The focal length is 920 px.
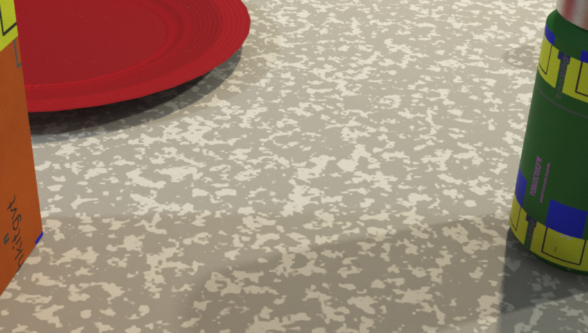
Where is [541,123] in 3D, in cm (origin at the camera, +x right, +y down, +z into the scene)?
(10.1, -1.7, 37.6)

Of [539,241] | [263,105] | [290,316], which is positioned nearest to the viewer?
[290,316]

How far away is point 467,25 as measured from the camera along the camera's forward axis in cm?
63.8

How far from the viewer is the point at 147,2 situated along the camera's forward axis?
0.638 metres

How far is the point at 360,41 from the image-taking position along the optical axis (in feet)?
1.991

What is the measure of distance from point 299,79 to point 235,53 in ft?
0.175

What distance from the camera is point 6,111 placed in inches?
14.00

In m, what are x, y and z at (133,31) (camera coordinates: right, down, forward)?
(-0.104, -0.087, 0.597)

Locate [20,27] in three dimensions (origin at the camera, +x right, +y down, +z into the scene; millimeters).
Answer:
(-177, -90, 597)

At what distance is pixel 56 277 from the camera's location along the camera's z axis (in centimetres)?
38.2

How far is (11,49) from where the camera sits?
0.354 m

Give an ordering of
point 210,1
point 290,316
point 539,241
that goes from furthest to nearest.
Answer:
point 210,1
point 539,241
point 290,316

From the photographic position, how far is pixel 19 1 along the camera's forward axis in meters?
0.635

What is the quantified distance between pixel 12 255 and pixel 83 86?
15.8 cm

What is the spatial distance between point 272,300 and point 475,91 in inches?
9.09

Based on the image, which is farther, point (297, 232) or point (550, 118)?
point (297, 232)

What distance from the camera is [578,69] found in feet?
1.151

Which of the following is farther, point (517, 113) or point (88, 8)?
point (88, 8)

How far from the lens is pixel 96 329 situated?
355mm

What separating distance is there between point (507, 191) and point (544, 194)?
6.9 centimetres

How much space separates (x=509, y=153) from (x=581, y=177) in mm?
117

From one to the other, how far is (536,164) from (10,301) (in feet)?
0.726

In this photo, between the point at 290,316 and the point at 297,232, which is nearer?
the point at 290,316
